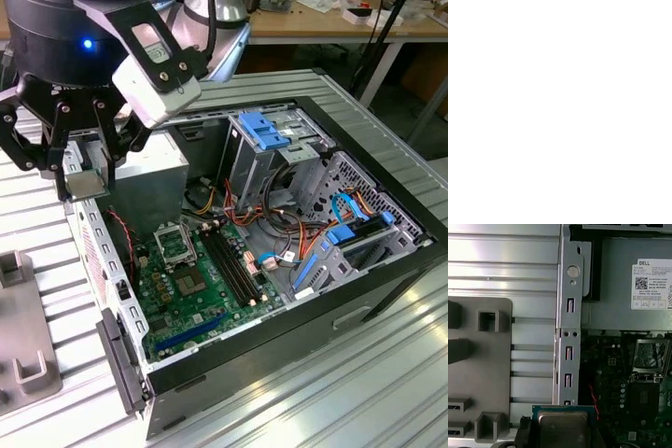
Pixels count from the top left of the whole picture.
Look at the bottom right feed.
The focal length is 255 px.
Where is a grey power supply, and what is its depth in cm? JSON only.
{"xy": [669, 285], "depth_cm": 21.5}
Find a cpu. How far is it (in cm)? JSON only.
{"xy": [563, 436], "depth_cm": 15.4}
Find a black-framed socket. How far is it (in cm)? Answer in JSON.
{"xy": [649, 355], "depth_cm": 34.9}
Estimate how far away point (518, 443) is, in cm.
11.8
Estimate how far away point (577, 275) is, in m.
0.202
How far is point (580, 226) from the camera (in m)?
0.202
